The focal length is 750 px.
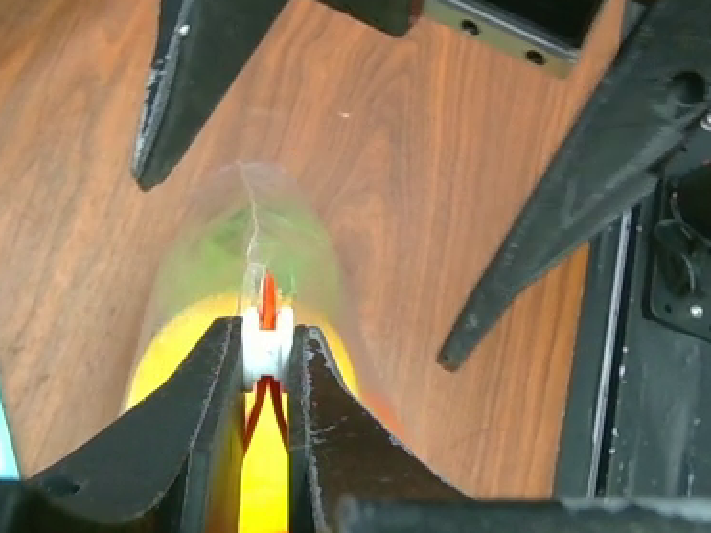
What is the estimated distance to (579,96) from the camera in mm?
603

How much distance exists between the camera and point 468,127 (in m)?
0.553

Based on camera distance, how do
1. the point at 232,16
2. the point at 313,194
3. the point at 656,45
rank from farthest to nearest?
the point at 313,194, the point at 232,16, the point at 656,45

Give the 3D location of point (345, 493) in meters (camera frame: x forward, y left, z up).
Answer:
(0.074, 0.001, -0.022)

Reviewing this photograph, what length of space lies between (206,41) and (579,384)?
0.418 metres

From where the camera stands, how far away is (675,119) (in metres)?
0.144

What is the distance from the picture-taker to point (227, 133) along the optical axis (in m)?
0.480

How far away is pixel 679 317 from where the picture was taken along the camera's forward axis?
564mm

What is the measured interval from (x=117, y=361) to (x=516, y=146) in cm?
32.7

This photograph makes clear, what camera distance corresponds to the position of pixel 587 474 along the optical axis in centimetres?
51.2

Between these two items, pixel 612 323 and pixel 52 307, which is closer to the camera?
pixel 52 307

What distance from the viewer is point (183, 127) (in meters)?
0.196

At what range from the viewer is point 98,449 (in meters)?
0.085

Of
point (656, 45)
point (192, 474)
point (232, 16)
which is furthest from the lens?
point (232, 16)

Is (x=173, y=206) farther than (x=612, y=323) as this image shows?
No

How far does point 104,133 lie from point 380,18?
287 millimetres

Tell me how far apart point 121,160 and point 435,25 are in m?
0.267

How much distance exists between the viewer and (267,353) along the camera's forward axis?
0.135 meters

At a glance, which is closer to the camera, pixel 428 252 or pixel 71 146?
pixel 71 146

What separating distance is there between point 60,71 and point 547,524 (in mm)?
476

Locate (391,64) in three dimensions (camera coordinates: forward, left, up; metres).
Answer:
(0.544, -0.026, 0.149)

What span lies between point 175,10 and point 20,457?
295 millimetres

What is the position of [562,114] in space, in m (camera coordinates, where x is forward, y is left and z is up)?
(0.591, -0.162, 0.120)
